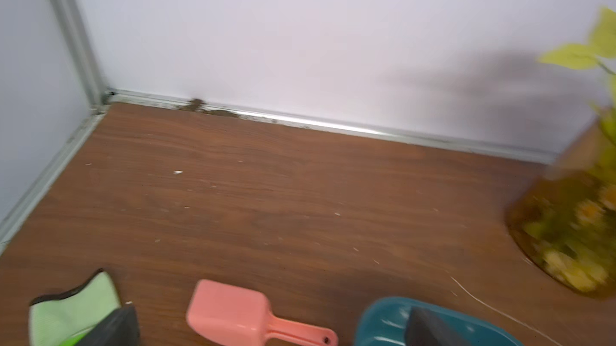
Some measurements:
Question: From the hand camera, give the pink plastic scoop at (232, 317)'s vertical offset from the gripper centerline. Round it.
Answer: 0.17 meters down

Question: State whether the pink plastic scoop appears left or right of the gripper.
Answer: left

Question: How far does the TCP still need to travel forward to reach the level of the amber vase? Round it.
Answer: 0.19 meters

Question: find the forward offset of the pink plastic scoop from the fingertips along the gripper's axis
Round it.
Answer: 0.12 meters

